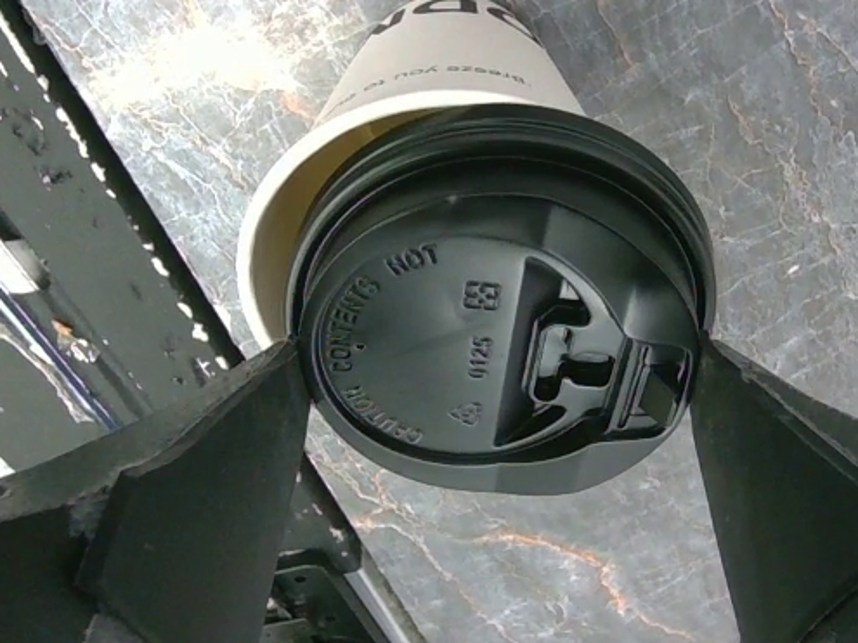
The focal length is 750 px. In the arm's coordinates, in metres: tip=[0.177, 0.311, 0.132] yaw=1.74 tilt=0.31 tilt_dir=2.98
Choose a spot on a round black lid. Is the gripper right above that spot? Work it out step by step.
Round black lid: pixel (501, 278)
Going straight down, the gripper lands at: (498, 355)
Offset right in the picture ≈ 0.001 m
Offset up in the picture ≈ 0.023 m
Picture right, in the arm's axes = (cos(yaw), sin(yaw)) = (cos(1.74), sin(1.74)) = (-0.168, 0.986)
Picture up, in the arm's axes = (-sin(yaw), cos(yaw)) = (-0.986, -0.168)
Move = offset right · picture right + offset up · picture up = 0.001 · (-0.168, 0.986) + 0.023 · (-0.986, -0.168) = (-0.023, -0.003) m
Target = tip + move = (0.177, 0.311) + (-0.023, -0.003) = (0.154, 0.308) m
Distance to move = √((-0.023)² + (-0.003)²) = 0.023 m
Lined up (within 0.02 m)? 0.023 ≥ 0.02, so no
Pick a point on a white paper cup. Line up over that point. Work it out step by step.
White paper cup: pixel (451, 52)
Going straight down, the gripper lands at: (498, 355)
Offset right in the picture ≈ -0.004 m
Offset up in the picture ≈ 0.045 m
Picture right, in the arm's axes = (cos(yaw), sin(yaw)) = (cos(1.74), sin(1.74)) = (-0.168, 0.986)
Picture up, in the arm's axes = (-sin(yaw), cos(yaw)) = (-0.986, -0.168)
Move = offset right · picture right + offset up · picture up = -0.004 · (-0.168, 0.986) + 0.045 · (-0.986, -0.168) = (-0.044, -0.012) m
Target = tip + move = (0.177, 0.311) + (-0.044, -0.012) = (0.133, 0.299) m
Distance to move = √((-0.044)² + (-0.012)²) = 0.046 m
Lined up to begin with (within 0.02 m)? 0.046 ≥ 0.02, so no
